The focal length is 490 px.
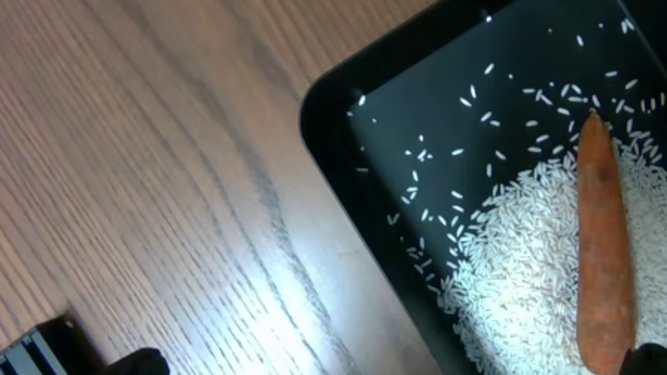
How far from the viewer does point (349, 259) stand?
27.1cm

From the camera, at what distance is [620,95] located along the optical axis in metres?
0.23

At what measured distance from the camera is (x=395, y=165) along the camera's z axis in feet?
0.86

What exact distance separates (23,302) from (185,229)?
0.12 meters

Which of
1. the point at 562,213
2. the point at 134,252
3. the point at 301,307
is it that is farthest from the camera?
the point at 134,252

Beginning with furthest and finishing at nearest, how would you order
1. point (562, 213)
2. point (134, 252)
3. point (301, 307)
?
1. point (134, 252)
2. point (301, 307)
3. point (562, 213)

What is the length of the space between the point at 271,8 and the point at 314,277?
0.15m

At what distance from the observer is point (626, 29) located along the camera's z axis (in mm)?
234

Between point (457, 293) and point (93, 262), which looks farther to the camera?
point (93, 262)

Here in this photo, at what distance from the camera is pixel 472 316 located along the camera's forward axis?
25.3cm

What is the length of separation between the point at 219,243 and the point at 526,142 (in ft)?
0.59

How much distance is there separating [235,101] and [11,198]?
0.15 metres

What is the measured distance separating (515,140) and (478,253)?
0.06 metres

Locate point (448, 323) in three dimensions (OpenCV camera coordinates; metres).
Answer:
(0.063, 0.074, 0.256)

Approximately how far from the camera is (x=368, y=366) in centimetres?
27.0

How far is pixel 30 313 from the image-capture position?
12.41 inches

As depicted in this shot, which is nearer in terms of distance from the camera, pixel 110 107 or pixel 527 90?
pixel 527 90

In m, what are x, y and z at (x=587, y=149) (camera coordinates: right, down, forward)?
(0.125, -0.019, 0.226)

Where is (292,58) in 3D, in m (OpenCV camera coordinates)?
(-0.022, -0.071, 0.274)

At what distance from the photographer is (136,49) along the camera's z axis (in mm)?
296

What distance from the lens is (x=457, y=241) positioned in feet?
0.83

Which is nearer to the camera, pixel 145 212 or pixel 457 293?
pixel 457 293

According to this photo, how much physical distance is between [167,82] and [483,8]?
0.592 ft
